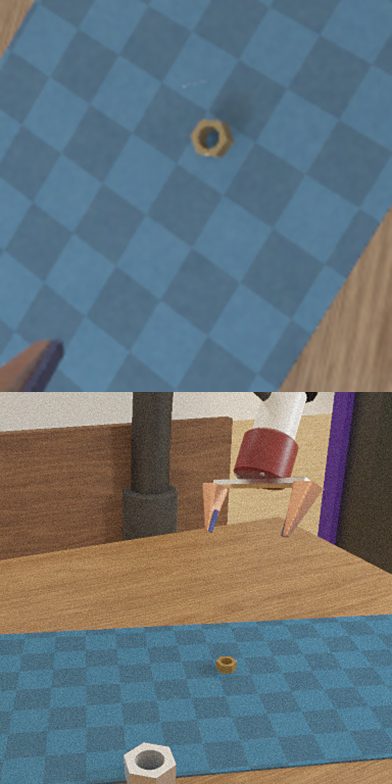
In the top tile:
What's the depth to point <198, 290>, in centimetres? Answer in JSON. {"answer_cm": 27.7}
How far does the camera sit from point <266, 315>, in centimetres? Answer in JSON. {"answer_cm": 26.1}
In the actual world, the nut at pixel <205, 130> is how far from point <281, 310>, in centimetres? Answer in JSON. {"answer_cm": 9.0}
